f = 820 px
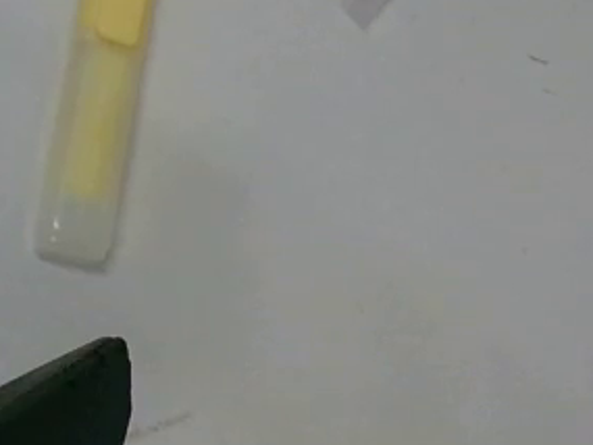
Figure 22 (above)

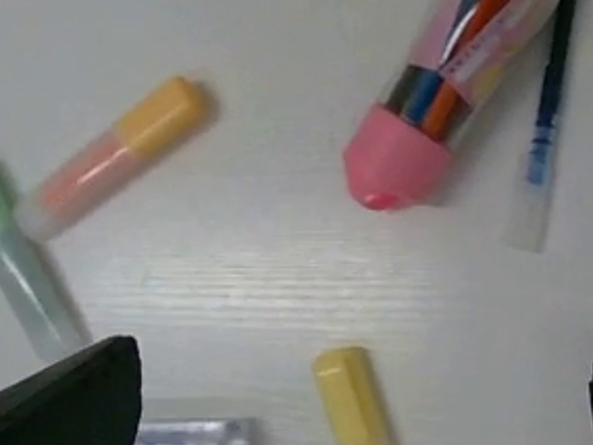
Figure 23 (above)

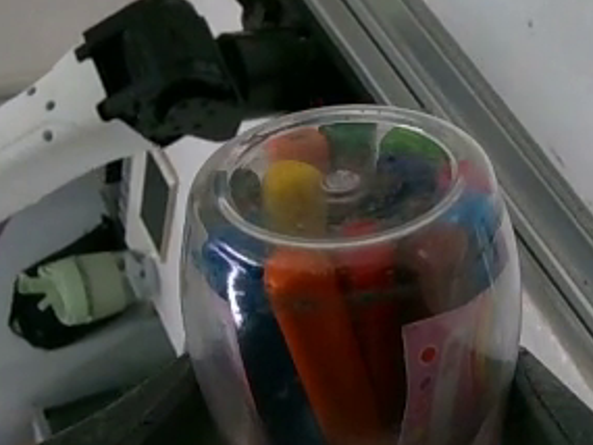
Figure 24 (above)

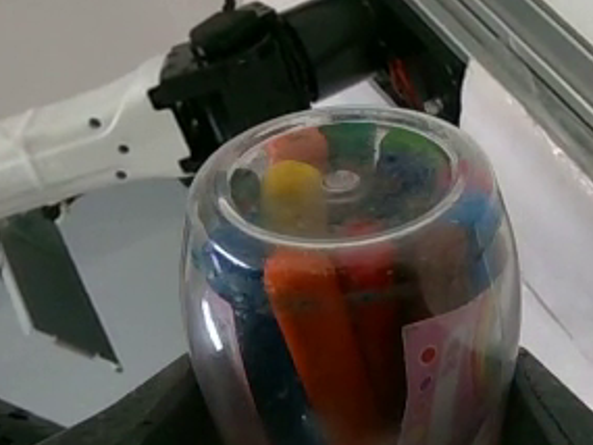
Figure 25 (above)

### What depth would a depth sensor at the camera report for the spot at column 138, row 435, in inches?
I'd say 3.9in.

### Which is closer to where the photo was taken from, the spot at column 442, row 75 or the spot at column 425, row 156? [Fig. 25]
It looks like the spot at column 425, row 156 is nearer.

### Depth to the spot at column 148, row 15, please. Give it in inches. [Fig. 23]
The depth is 17.2in.

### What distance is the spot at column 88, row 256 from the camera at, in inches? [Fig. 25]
Close to 68.5in.

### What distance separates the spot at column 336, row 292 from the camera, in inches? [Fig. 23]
It's roughly 15.3in from the lens.

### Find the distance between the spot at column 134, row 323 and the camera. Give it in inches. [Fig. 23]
The camera is 16.7in from the spot at column 134, row 323.

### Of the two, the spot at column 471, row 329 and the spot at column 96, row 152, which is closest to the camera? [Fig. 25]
The spot at column 471, row 329 is nearer.

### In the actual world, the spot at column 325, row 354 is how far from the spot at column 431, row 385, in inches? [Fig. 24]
Roughly 0.6in.

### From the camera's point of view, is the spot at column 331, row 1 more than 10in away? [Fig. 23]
yes

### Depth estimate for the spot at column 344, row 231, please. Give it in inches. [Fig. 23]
Around 15.3in.

